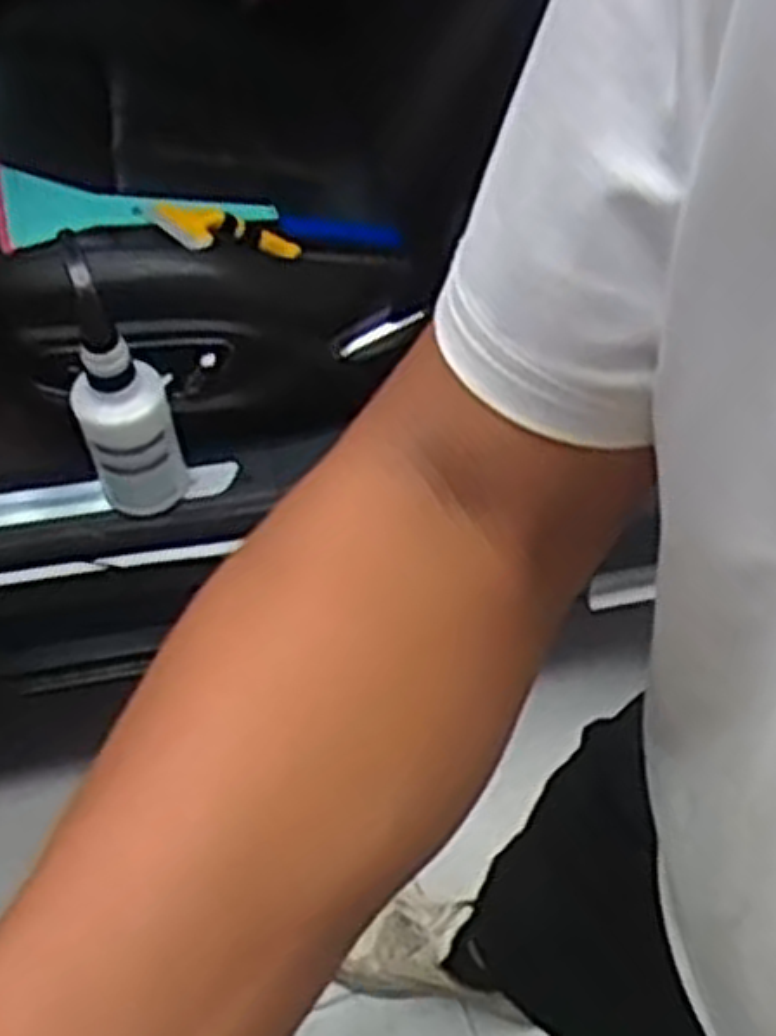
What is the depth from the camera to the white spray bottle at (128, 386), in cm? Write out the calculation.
Opposite edges: (60, 238), (167, 511)
Actual span parallel to the image plane ≈ 26.8 cm
Span in the image = sqrt((167 - 60)^2 + (511 - 238)^2) = 293 px
Focal length ≈ 1220 px
Depth = focal length * actual span / span in the image = 1220 * 26.8 / 293 = 111.6 cm
